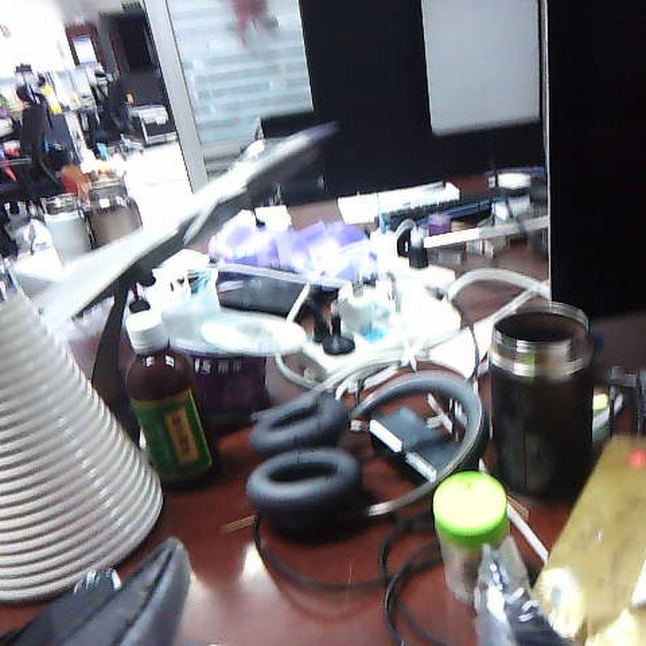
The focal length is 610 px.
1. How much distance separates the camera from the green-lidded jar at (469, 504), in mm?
Approximately 420 millimetres.
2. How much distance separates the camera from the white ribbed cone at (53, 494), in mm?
Approximately 483 millimetres.
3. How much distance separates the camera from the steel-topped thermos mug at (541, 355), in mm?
Approximately 460 millimetres.
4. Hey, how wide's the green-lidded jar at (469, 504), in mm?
Approximately 45 millimetres.
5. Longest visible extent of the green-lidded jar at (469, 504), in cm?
7.7 centimetres.
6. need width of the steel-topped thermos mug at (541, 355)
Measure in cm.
Somewhere near 7.7 centimetres.
